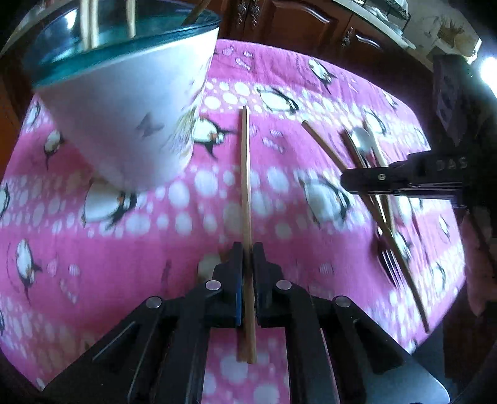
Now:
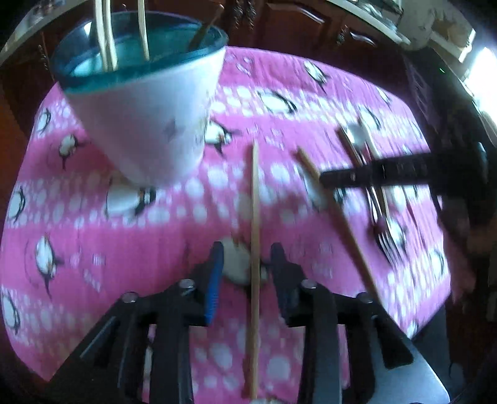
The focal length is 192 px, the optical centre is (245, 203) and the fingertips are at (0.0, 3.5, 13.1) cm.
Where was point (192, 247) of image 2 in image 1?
[174, 262]
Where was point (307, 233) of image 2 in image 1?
[306, 249]
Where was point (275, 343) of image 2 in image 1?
[263, 370]
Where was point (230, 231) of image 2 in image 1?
[217, 245]
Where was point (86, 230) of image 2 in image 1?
[63, 236]
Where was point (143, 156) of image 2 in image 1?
[121, 154]
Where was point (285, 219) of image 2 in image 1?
[280, 233]
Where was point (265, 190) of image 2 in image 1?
[259, 198]
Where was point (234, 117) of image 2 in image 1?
[229, 115]
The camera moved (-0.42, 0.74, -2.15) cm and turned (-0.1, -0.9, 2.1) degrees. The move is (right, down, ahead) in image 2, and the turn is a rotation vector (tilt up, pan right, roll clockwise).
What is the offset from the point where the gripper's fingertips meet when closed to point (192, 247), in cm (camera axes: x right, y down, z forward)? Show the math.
Match in image 1: (174, 262)
Lens distortion: too large to triangulate
Estimated depth ≈ 13.9 cm
Right of the camera ≈ -4.0 cm
Down from the camera ≈ 3.4 cm
From the fingertips = (right, down, depth) − fingertips = (-4.0, 3.4, 13.9) − (0.0, 3.5, 13.1) = (-4.0, -0.1, 0.8) cm
Would the fingertips close on that exact spot? maybe
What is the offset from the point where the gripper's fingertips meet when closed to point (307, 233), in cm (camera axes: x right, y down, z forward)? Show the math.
Match in image 1: (306, 249)
Lens distortion: small
With the camera's turn undone = (306, 249) rotated by (0.1, 0.9, -2.1) degrees = (311, 247)
Shift in y = 247 − 233 = 14 px
Pixels from centre = 247 − 203 = 44 px
Depth = (focal length × move down − pixels from centre × move ahead) ÷ shift = (192 × 0.74 − 44 × (-2.15)) ÷ 14 = (142.08 − (-94.6)) ÷ 14 = 236.68 ÷ 14 = 16.9 cm
Right of the camera ≈ 5.7 cm
Down from the camera ≈ 2.8 cm
From the fingertips = (right, down, depth) − fingertips = (5.7, 2.8, 16.9) − (0.0, 3.5, 13.1) = (5.7, -0.7, 3.8) cm
Would the fingertips close on that exact spot? no
